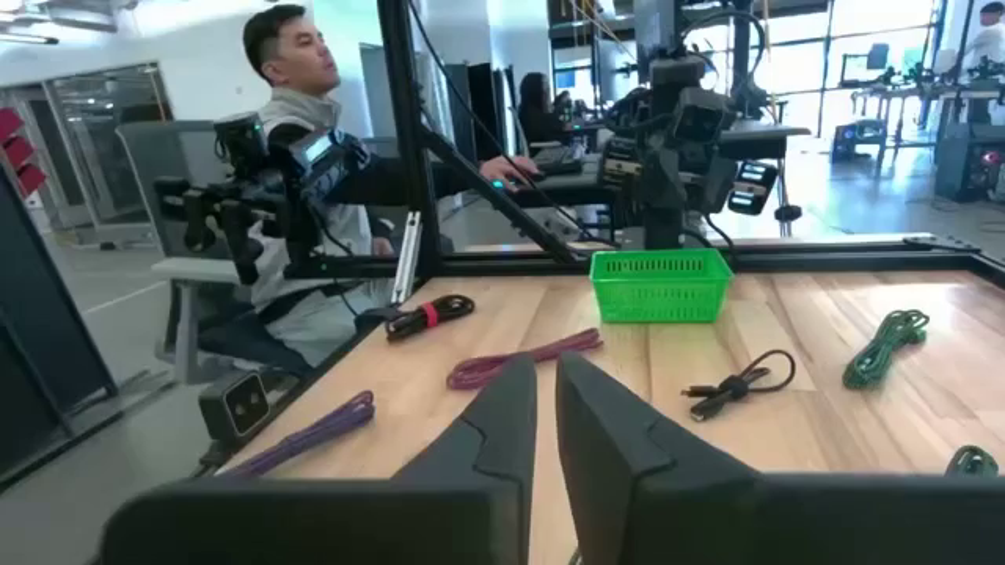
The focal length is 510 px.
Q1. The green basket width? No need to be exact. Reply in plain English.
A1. About 0.14 metres across.

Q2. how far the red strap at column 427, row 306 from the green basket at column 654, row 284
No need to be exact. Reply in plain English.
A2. Straight line: 0.27 metres.

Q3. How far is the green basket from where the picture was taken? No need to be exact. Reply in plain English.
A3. The camera is 0.55 metres from the green basket.

